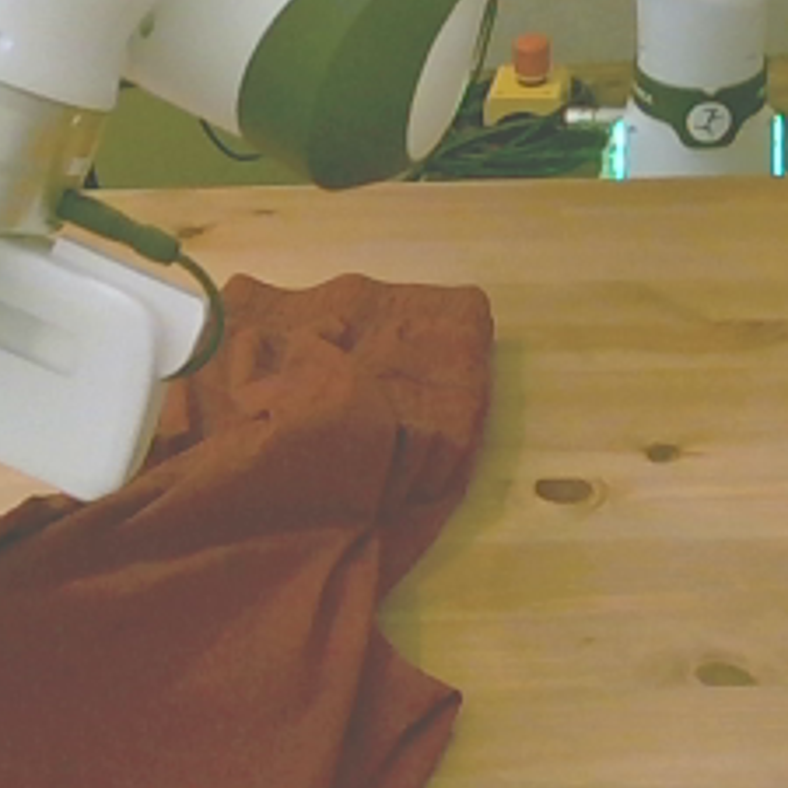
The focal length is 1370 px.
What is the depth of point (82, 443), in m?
0.476
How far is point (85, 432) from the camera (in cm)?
47.5
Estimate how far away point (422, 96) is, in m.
0.504
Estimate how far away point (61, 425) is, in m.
0.475
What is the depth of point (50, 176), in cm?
46.3
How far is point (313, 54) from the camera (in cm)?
48.2
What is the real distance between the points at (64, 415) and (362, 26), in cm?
17.1
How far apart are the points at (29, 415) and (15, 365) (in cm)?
1.8
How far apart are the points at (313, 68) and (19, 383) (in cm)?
15.0
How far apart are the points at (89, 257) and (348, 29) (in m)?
0.121
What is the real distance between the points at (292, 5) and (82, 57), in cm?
7.7
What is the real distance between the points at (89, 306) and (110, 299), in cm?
0.7
